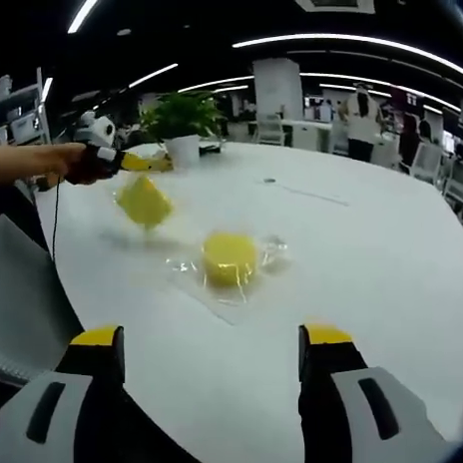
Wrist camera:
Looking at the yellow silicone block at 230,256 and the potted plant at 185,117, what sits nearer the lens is the yellow silicone block.
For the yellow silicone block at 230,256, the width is 0.072 metres.
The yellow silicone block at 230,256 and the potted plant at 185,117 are 0.692 metres apart.
